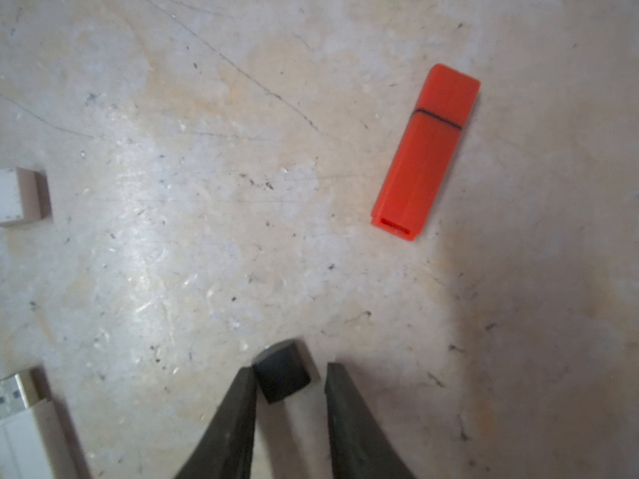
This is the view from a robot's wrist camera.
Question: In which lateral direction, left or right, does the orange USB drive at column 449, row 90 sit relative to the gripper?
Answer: Should be right.

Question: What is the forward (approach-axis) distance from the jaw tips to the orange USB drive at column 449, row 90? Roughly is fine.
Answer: 4 cm from the fingertips.

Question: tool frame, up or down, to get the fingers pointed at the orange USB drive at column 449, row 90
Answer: It's up.

